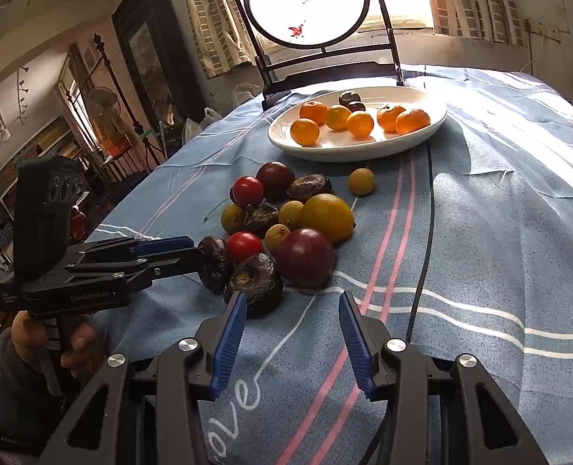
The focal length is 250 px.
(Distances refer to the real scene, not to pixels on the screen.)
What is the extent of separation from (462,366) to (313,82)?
2.149 ft

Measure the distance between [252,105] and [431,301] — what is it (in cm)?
67.9

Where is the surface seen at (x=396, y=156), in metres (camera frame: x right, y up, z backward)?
(0.122, 0.086, -0.252)

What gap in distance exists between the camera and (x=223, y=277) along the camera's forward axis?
17.6cm

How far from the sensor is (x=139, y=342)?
156 mm

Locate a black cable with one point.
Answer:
[432, 217]

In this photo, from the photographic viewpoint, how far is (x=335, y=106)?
0.317 m

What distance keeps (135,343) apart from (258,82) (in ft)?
5.066

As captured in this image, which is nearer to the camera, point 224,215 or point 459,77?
point 224,215

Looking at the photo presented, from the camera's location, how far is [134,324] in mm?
172

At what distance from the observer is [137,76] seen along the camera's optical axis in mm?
1433

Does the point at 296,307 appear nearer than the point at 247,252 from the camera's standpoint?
Yes

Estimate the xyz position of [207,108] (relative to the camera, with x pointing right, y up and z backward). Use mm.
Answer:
(-455, 708, -1267)

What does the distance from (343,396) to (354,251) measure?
10.5 cm

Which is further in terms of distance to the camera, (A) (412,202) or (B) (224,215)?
(B) (224,215)

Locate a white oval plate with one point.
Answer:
(353,153)

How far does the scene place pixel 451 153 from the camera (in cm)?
22.2

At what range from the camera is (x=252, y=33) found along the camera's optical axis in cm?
50.3

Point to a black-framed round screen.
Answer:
[308, 6]

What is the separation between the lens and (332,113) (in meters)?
0.318
